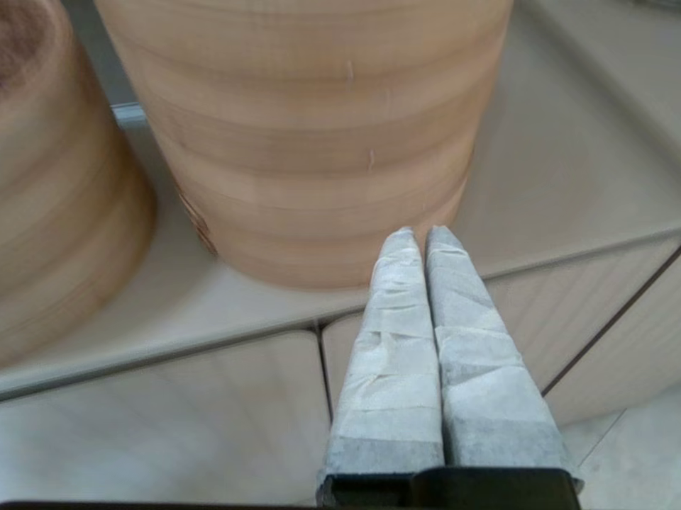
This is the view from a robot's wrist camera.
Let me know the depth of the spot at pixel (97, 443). Depth: 19.2 inches.
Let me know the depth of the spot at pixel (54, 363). Depth: 14.8 inches.
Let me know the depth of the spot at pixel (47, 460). Depth: 19.3 inches.
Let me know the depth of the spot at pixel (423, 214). Depth: 14.0 inches.
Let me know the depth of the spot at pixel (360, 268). Depth: 14.9 inches.
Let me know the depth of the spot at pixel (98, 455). Depth: 20.1 inches.
